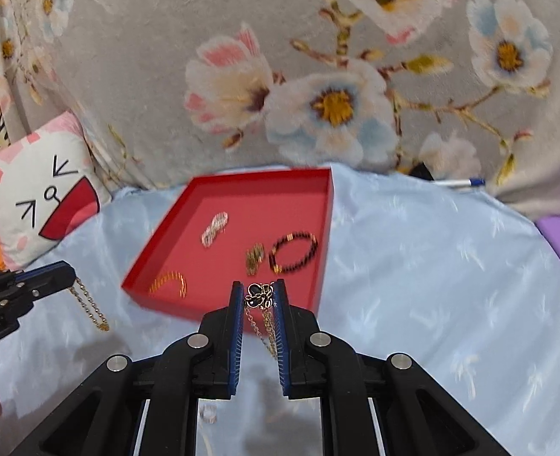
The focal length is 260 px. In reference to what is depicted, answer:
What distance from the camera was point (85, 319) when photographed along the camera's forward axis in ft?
0.991

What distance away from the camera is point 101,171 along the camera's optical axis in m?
0.613

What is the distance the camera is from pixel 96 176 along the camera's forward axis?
57.4 centimetres

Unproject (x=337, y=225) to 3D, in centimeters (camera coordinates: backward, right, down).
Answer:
(-37.2, 8.2, -0.4)

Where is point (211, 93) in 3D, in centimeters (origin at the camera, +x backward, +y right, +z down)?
(-40.0, -11.4, -23.1)

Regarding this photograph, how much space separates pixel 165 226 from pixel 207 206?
9.8 centimetres

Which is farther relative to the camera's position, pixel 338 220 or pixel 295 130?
pixel 295 130

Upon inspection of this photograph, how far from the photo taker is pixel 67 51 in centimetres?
33.5

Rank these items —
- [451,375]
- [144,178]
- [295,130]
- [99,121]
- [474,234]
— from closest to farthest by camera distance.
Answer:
[451,375] < [474,234] < [295,130] < [99,121] < [144,178]

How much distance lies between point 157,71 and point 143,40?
6.7cm

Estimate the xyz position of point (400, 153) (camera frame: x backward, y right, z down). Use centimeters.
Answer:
(-41.8, 21.3, -12.8)

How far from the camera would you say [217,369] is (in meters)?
0.066

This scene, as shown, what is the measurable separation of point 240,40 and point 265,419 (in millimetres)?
472

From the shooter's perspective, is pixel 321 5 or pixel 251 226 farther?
pixel 251 226

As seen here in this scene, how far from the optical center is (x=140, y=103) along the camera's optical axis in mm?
433

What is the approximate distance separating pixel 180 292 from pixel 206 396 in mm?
291

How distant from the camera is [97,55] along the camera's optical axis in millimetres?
347

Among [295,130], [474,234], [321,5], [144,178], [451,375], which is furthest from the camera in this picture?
[144,178]

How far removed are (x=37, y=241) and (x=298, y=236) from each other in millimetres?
608

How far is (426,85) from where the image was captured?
306mm

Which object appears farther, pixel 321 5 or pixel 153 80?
pixel 153 80

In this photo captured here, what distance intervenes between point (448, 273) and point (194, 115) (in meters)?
0.485

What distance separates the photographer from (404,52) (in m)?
0.278
